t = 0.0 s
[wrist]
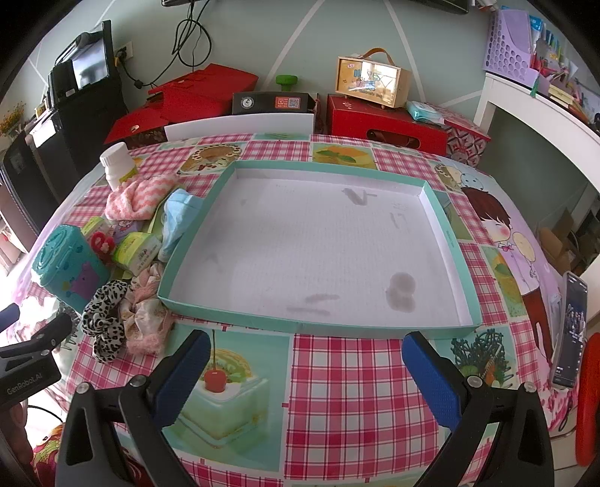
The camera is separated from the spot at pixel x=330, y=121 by 500 millimeters.
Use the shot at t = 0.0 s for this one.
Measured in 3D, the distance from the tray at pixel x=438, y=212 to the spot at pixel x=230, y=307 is 272 millimeters.
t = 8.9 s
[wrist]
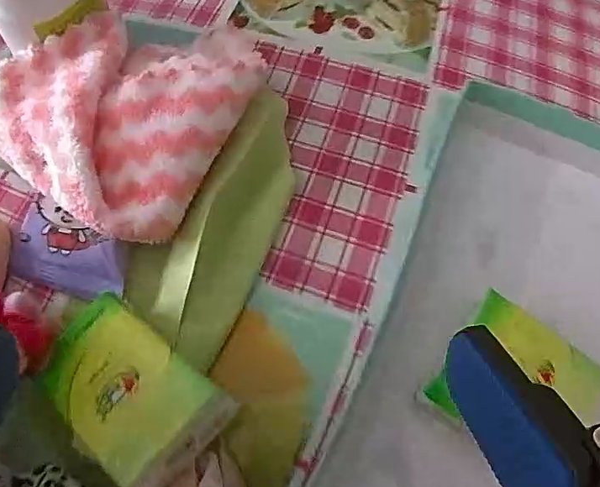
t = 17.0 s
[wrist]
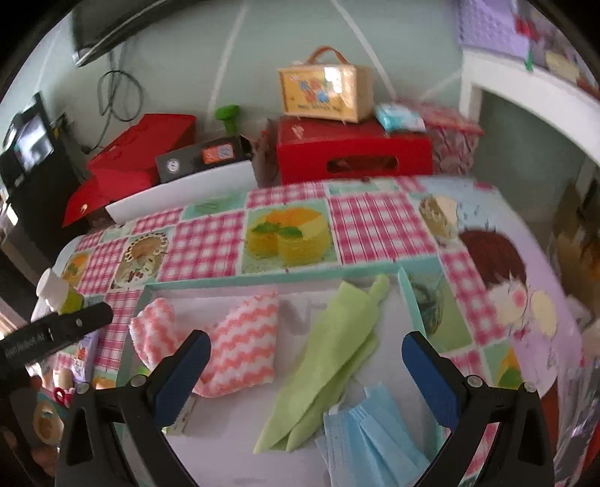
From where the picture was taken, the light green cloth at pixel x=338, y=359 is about 174 millimeters away.
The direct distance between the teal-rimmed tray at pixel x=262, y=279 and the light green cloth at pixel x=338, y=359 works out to 106 millimeters.
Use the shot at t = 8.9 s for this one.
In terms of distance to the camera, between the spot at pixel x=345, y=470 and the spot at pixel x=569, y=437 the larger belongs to the spot at pixel x=345, y=470.
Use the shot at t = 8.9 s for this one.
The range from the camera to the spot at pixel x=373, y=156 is 233 millimeters.
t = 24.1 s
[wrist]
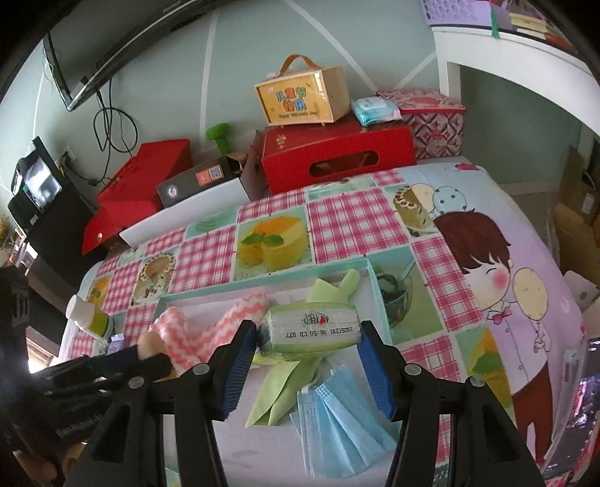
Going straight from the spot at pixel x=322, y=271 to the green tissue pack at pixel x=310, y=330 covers 157 millimeters.
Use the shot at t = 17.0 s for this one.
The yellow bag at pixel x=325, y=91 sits 400 millimeters from the camera.
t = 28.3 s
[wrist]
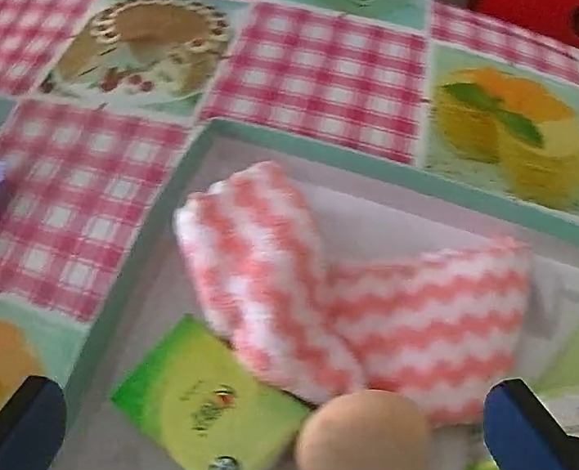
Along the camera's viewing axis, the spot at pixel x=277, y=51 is 307 millimeters out.
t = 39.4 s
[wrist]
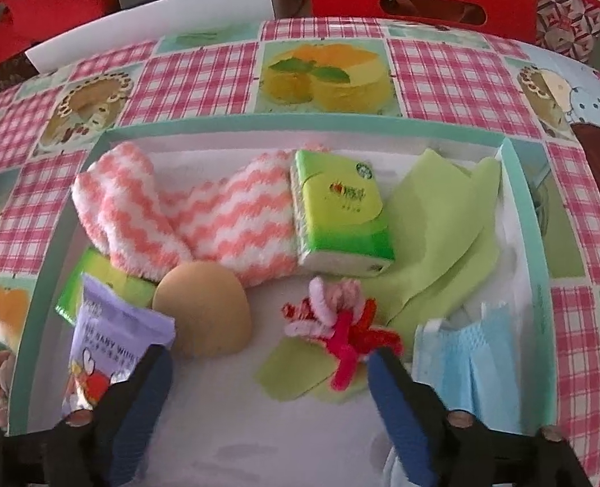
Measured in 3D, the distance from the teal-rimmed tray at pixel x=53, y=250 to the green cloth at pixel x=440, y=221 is 240 millimeters.
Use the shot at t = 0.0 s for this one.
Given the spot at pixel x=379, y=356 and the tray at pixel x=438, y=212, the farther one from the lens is the tray at pixel x=438, y=212.
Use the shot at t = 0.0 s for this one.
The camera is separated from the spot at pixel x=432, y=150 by 501 millimeters.
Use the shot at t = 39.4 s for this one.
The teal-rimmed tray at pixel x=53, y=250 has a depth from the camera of 183 millimeters.
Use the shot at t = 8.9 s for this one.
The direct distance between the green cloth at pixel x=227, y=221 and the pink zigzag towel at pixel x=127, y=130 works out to 54 millimeters.
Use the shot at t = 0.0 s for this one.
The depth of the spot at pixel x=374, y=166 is 363 millimeters.
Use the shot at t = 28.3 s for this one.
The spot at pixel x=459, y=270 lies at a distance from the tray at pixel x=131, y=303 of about 143 millimeters.
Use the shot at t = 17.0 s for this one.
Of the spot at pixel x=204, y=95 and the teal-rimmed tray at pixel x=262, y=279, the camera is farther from the spot at pixel x=204, y=95.
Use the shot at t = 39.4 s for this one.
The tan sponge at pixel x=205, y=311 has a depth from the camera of 153 millimeters.
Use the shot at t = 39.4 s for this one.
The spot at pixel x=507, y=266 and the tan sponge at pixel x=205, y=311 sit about 171 millimeters from each other.
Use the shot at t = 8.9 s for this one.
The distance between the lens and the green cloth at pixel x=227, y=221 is 201 millimeters.
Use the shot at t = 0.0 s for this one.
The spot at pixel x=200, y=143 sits 413 millimeters from the camera.
